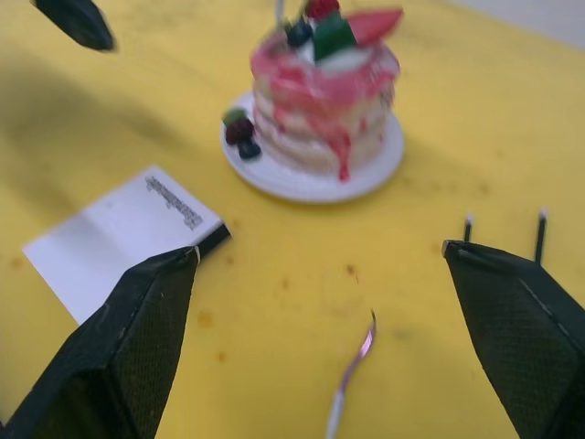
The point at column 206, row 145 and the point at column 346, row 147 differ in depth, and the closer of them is the point at column 346, row 147.
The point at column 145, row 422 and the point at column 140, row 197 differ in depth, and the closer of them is the point at column 145, row 422.
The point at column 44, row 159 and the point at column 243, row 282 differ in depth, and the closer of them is the point at column 243, row 282.
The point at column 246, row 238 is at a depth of 20.5 centimetres.
